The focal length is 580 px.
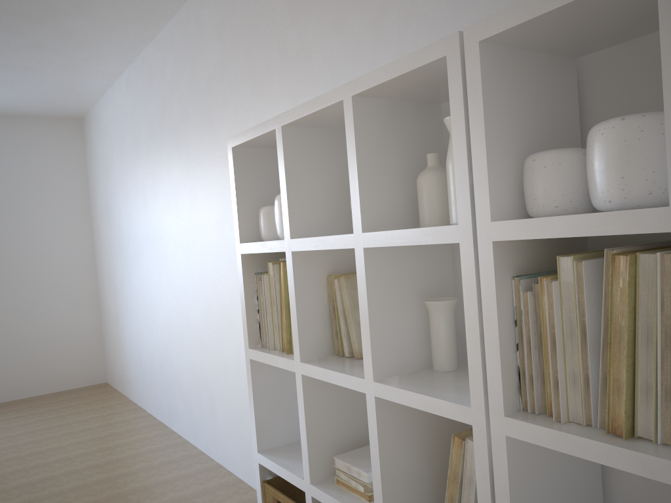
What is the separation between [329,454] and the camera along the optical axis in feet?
6.49

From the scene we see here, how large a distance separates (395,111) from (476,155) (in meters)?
0.49

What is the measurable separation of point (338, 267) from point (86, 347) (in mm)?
4923

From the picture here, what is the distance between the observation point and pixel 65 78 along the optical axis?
4.66 metres

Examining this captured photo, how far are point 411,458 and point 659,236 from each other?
2.90ft

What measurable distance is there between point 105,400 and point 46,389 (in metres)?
0.89

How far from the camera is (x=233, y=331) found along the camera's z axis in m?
3.25

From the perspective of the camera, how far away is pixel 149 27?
3.75 meters

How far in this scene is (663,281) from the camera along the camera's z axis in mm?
976

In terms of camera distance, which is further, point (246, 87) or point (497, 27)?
point (246, 87)

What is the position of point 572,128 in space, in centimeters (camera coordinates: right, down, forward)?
(55, -31, 136)

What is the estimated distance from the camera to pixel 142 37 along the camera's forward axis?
154 inches

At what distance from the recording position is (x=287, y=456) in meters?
2.21

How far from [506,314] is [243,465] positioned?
2.49 meters

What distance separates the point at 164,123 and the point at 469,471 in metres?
3.20

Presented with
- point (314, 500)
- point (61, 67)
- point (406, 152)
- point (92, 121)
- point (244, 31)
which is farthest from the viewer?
point (92, 121)

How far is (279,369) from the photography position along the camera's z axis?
2.32 meters

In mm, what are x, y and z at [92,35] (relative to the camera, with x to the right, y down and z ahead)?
(-1595, -1475, 3807)

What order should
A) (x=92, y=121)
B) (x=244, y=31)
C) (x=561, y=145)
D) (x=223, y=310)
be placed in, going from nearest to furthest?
(x=561, y=145) < (x=244, y=31) < (x=223, y=310) < (x=92, y=121)

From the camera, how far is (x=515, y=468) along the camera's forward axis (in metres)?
1.23

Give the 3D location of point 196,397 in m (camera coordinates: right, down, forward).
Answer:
(-0.92, 0.91, 3.85)

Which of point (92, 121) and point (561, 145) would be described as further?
point (92, 121)
